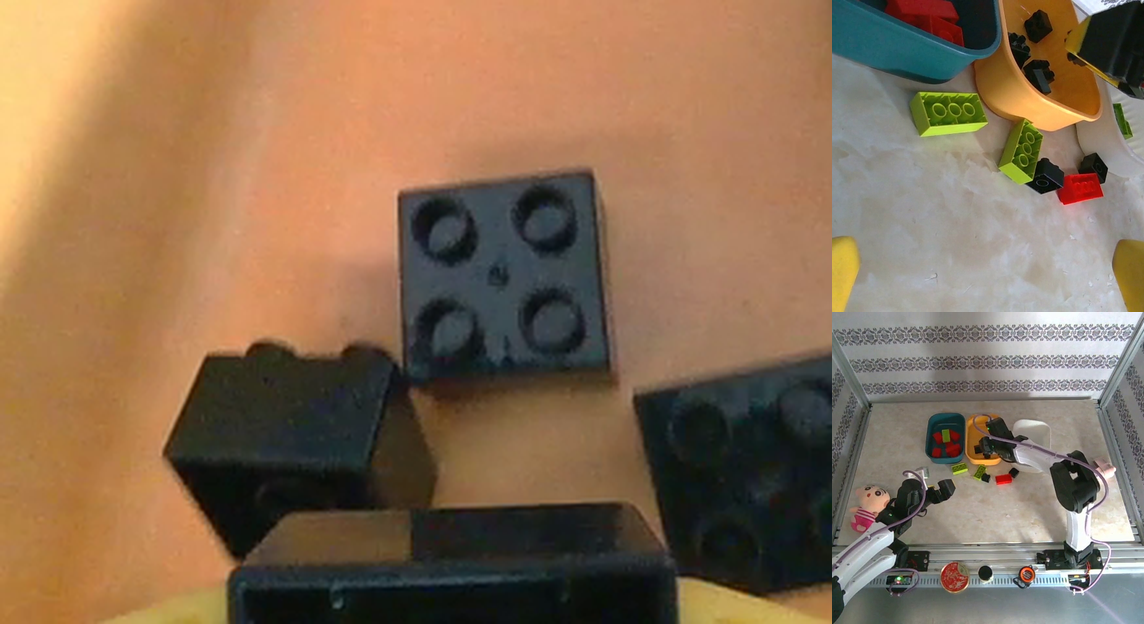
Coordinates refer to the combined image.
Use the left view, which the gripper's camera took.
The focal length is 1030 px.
**Distance between the spot at pixel (323, 129) and the spot at pixel (141, 3) please
In millimeters, please.**
39

**Camera-wise, the spot at pixel (212, 464) or the spot at pixel (323, 129), which is closer?**
spot at pixel (212, 464)

**At what distance from the camera does the spot at pixel (717, 106) appear in millimeters?**
175

**In the actual world, the spot at pixel (151, 36) is how far from the spot at pixel (717, 106) in millimeters?**
98

